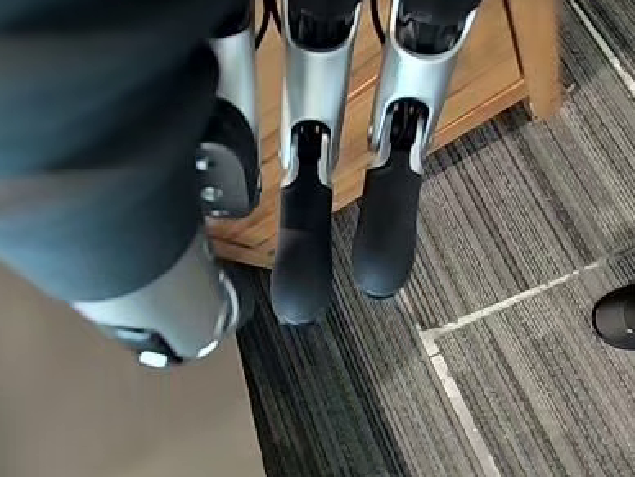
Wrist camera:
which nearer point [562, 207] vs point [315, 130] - Point [315, 130]
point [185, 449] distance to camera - 415 millimetres
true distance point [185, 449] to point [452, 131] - 462 millimetres
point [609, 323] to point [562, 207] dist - 141 millimetres
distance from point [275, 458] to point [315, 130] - 664 millimetres
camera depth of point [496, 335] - 616 millimetres
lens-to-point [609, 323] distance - 559 millimetres
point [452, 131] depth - 616 millimetres
